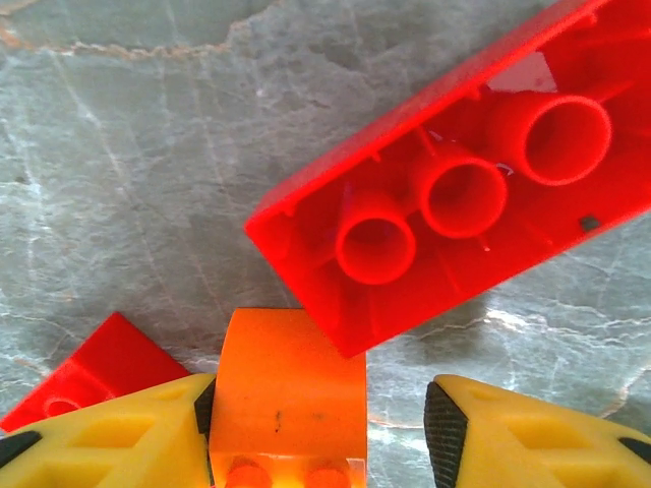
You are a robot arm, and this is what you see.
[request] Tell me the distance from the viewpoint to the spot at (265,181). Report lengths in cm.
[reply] Around 8.6 centimeters
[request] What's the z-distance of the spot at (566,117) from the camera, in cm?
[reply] Around 6.0 centimeters
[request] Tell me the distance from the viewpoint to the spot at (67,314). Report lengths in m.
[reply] Around 0.103 meters
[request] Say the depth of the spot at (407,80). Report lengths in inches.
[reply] Around 3.0 inches
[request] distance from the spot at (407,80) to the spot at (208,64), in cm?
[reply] Around 3.9 centimeters
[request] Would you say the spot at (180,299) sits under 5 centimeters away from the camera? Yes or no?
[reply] No
